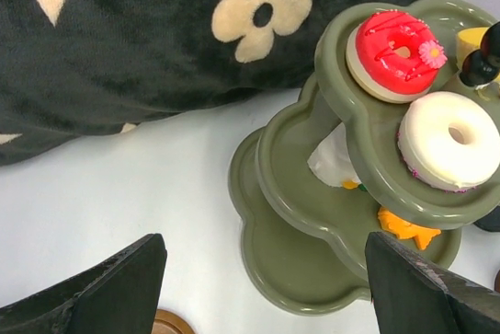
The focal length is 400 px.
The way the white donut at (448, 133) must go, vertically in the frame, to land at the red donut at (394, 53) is up.
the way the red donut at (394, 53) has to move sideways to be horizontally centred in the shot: left.
